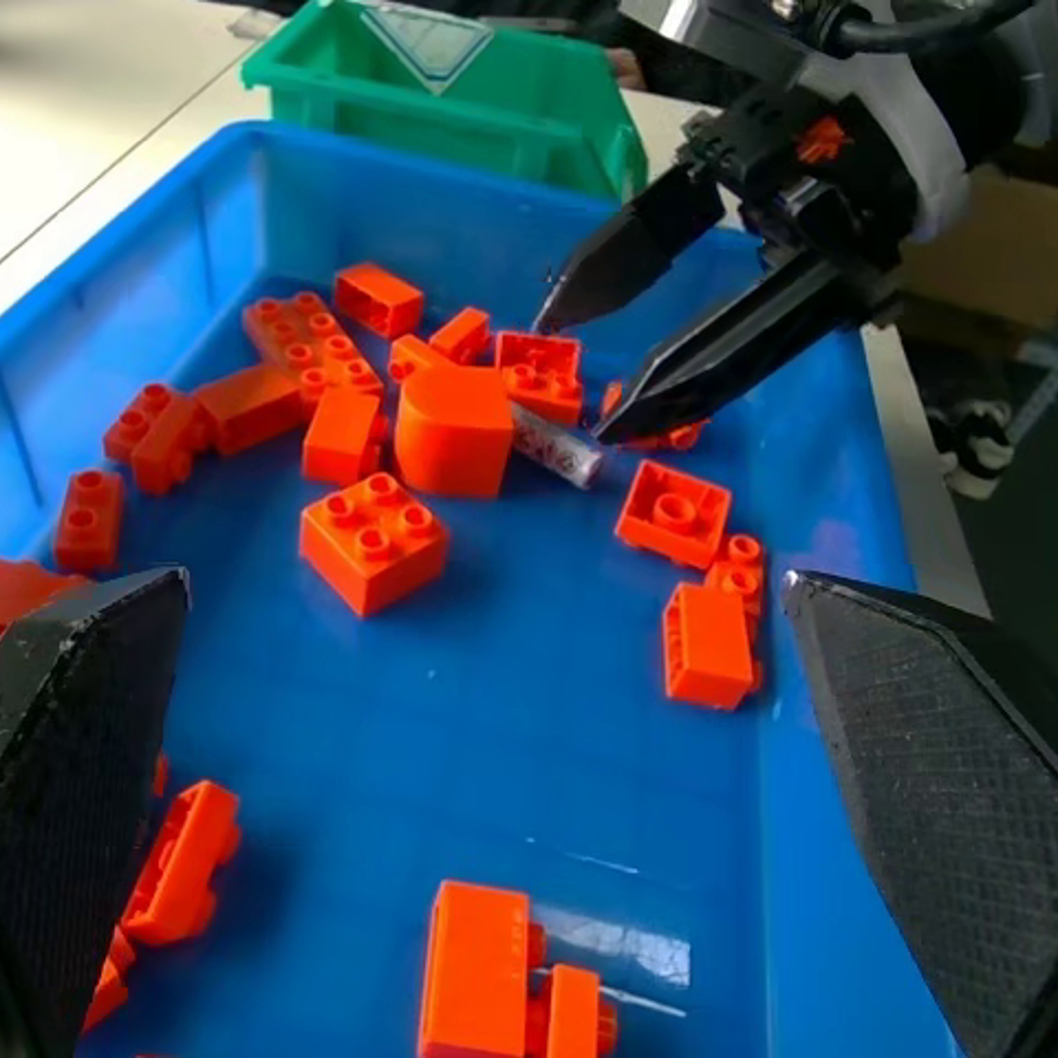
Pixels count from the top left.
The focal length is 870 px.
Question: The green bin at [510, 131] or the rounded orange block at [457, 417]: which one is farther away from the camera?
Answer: green bin

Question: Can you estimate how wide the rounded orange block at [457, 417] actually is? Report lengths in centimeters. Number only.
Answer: 3.5

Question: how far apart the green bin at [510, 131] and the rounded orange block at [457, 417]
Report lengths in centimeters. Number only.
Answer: 13.9

